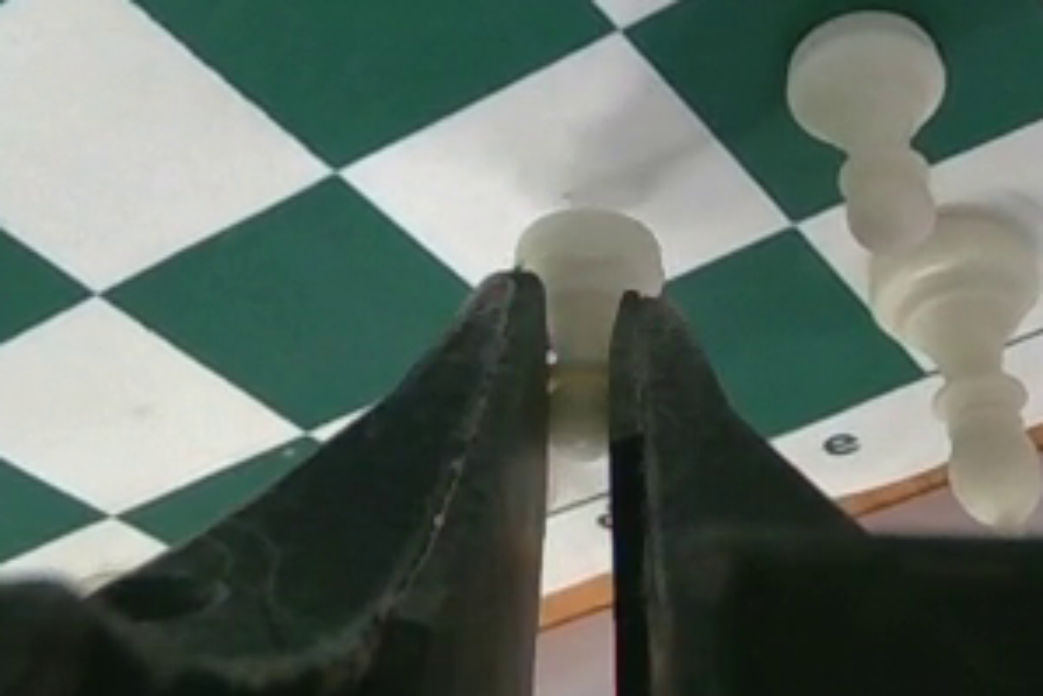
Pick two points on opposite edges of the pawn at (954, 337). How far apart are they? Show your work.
True size ≈ 3.3 cm
Edges: (952, 208), (957, 498)
Size in pixels = sqrt((957 - 952)^2 + (498 - 208)^2) = 290 px
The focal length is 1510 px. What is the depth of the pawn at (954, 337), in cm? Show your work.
Distance from the camera = focal length * true size / size in pixels = 1510 * 3.3 / 290 = 17.2 cm
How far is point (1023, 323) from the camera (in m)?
0.189
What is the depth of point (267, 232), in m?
0.170
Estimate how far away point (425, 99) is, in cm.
15.6
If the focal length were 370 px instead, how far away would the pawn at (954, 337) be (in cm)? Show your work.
Distance from the camera = focal length * true size / size in pixels = 370 * 3.3 / 290 = 4.2 cm
